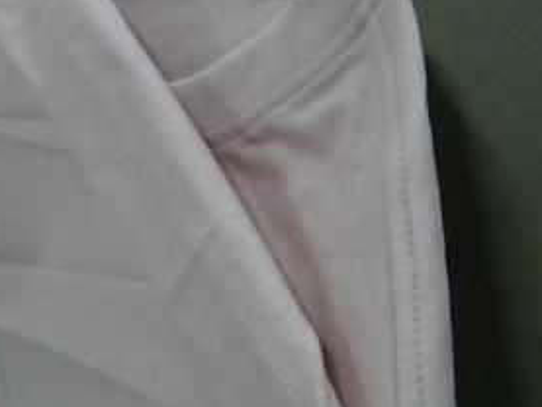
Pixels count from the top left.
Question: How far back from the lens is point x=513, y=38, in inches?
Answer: 9.0 in

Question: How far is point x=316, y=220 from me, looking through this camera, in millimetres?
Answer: 231 mm

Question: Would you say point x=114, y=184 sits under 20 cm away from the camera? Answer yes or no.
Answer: no

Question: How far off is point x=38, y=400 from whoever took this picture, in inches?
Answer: 11.5 in

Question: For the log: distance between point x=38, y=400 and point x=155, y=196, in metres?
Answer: 0.081 m

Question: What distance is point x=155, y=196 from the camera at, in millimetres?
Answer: 262 mm

